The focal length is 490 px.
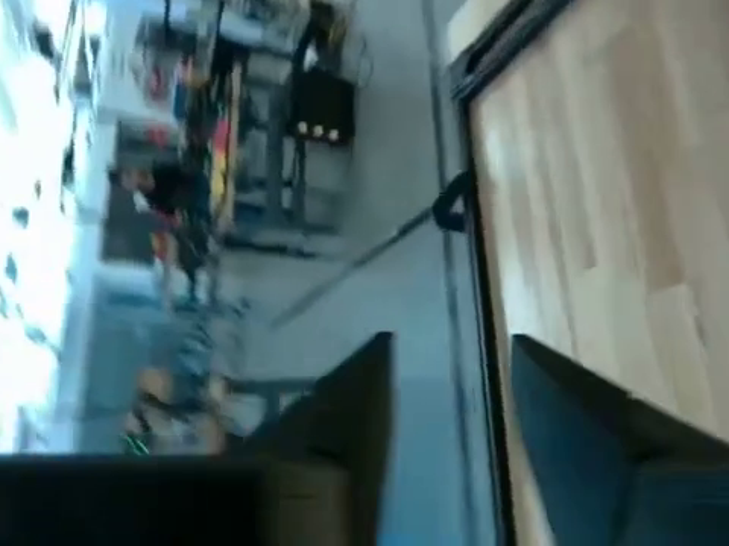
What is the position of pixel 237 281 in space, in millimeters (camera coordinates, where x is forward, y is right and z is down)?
(3691, -921, 62)

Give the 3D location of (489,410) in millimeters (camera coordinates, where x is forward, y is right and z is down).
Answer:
(619, 162, 177)

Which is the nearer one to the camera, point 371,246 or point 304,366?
point 371,246

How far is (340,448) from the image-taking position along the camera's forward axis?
63 millimetres

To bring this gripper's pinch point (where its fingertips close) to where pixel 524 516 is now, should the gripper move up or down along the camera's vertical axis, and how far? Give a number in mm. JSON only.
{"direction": "down", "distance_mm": 268}

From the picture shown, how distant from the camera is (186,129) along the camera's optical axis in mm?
3501

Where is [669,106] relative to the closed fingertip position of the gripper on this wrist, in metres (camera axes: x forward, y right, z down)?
(0.335, 0.270, -0.178)

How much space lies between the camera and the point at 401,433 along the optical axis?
101.61 inches

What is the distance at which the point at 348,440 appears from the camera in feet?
0.218

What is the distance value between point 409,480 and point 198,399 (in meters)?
1.610

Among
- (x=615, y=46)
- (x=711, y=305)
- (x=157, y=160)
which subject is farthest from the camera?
(x=157, y=160)

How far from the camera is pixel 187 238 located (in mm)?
3534

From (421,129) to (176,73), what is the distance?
80.59 inches

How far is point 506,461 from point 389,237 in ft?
7.853

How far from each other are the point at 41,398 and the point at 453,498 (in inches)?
105.87

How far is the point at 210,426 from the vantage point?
10.717ft

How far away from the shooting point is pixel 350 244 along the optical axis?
349.0cm

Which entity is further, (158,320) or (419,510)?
(158,320)

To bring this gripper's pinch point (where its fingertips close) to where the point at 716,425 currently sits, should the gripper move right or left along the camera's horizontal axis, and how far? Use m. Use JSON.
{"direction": "right", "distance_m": 0.269}

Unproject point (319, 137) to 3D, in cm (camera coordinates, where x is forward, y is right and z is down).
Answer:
(360.8, -31.7, -98.5)

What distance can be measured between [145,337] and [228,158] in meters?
1.355

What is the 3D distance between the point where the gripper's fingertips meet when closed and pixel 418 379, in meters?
2.444

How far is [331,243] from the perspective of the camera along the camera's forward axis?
144.85 inches

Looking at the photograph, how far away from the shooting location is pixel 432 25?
9.043 ft

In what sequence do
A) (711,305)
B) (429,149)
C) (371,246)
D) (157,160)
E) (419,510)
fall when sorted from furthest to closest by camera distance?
(157,160)
(371,246)
(429,149)
(419,510)
(711,305)

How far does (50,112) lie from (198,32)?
1.160 metres

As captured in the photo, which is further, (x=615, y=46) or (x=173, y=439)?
(x=173, y=439)
